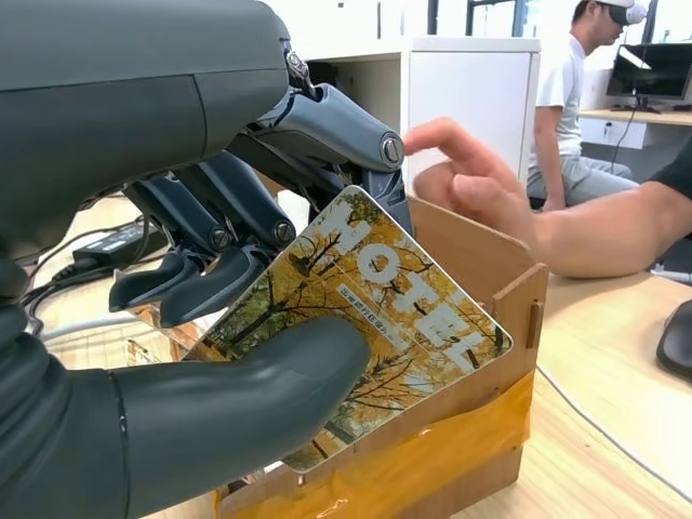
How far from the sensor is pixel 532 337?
222mm

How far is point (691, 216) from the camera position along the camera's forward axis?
513mm

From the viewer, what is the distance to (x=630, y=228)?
0.496 m

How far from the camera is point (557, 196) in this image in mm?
1827

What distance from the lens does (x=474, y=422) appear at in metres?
0.226

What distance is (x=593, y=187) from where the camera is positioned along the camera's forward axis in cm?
179.2

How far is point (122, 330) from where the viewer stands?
415 mm

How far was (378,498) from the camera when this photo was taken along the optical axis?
22.0cm
